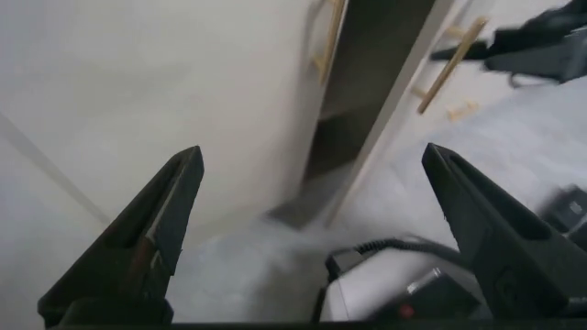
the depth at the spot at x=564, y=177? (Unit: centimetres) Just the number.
113.8
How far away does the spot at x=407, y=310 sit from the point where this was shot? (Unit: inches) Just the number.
24.0
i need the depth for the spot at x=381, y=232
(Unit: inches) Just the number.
36.9
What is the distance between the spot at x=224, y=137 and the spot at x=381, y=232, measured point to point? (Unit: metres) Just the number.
0.646
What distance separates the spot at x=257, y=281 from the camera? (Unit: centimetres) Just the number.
80.5
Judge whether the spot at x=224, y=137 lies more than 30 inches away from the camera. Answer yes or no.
No
